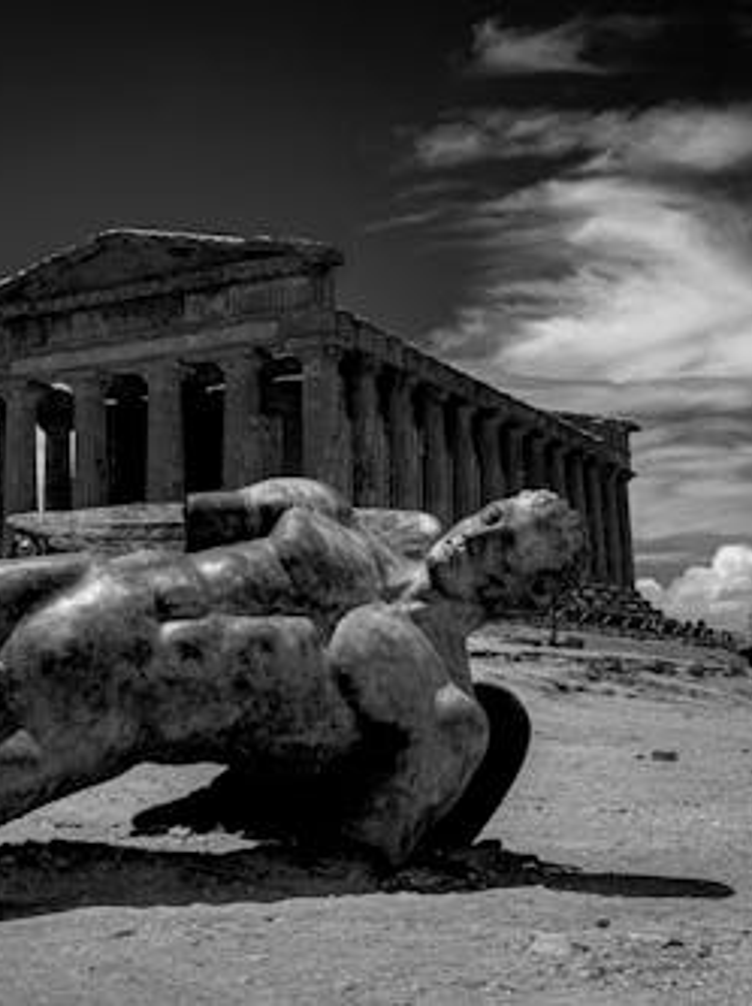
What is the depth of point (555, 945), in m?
4.070
